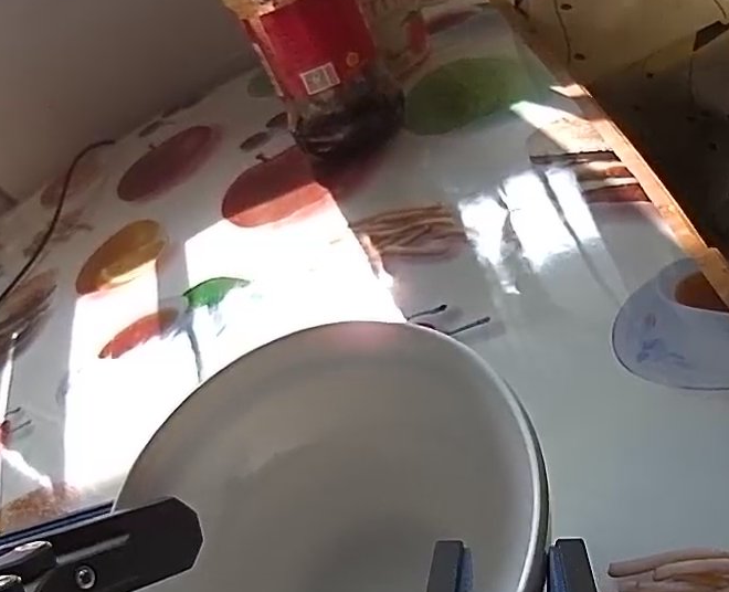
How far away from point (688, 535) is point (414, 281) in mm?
149

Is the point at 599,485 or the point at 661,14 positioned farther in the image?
the point at 661,14

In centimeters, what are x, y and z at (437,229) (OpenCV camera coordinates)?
(3.1, -2.9, 29.0)

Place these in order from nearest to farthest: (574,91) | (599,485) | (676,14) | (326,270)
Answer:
(599,485), (326,270), (574,91), (676,14)

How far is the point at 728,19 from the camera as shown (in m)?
0.35

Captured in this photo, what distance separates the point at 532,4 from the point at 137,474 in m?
0.42

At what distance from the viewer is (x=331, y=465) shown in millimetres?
168

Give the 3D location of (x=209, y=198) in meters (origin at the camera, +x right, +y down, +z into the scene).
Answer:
(-0.096, -0.060, 0.408)

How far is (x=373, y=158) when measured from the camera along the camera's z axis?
0.36 m

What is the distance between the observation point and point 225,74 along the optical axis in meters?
0.57

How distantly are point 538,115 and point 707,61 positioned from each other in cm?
14.8

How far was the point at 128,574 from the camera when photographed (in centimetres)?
13.8

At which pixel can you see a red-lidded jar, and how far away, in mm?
(308, 28), 319 mm

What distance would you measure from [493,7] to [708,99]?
172 millimetres

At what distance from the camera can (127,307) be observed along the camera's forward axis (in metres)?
0.36

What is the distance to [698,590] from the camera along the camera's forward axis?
14.2cm

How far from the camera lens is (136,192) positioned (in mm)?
470

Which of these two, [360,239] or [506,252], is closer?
[506,252]
